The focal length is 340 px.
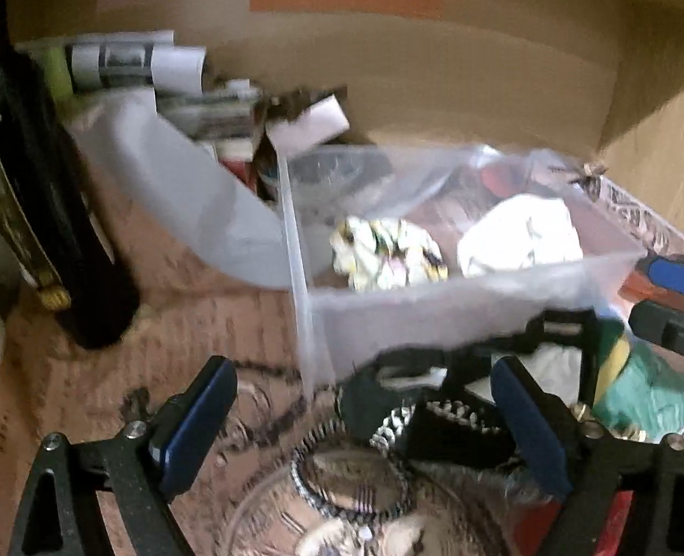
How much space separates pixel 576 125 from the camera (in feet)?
1.223

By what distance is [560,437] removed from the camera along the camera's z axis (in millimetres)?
60

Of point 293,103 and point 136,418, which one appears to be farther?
point 293,103

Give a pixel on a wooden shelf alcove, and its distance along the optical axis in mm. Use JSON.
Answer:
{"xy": [474, 78], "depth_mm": 327}

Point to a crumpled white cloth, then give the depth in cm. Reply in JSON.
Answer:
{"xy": [523, 237], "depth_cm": 22.6}

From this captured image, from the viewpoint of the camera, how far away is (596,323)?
150 millimetres

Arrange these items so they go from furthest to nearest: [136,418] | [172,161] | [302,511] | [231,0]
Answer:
[231,0], [172,161], [136,418], [302,511]

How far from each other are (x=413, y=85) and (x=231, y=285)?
0.959 ft

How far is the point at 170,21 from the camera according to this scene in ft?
0.767

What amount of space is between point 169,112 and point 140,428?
0.717 feet

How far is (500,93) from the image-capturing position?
0.342 m

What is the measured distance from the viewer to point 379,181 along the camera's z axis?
0.291 m

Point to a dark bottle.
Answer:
[36,199]

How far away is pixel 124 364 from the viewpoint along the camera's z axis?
0.184 m

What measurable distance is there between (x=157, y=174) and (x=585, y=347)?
0.289 metres

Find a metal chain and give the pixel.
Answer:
[343,467]

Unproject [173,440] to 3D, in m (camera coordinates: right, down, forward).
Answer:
(-0.041, 0.040, 0.067)

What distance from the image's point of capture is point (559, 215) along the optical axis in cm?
21.1

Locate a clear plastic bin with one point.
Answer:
(446, 297)

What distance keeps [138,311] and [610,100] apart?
65.0 cm

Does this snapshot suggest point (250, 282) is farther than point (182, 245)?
Yes

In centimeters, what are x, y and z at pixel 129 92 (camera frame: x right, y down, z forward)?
(-15.4, -12.9, 17.6)

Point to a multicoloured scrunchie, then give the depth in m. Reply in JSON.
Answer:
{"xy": [386, 253], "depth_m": 0.233}
